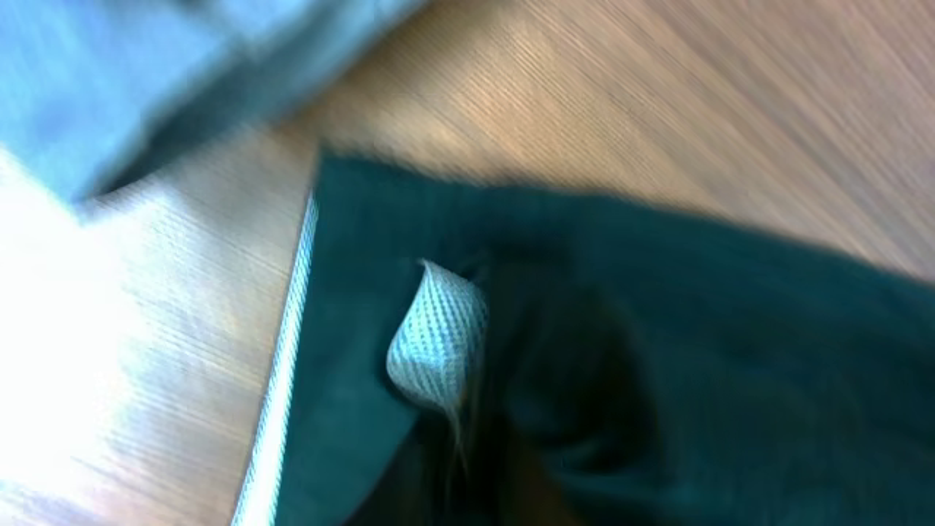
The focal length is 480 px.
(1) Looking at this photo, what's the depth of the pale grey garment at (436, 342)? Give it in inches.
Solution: 7.3 inches
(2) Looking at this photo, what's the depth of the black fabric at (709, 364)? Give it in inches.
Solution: 9.0 inches
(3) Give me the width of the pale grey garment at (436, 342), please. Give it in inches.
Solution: 1.3 inches
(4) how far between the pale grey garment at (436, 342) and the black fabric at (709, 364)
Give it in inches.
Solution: 5.4 inches
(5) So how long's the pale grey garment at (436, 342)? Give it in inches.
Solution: 2.1 inches
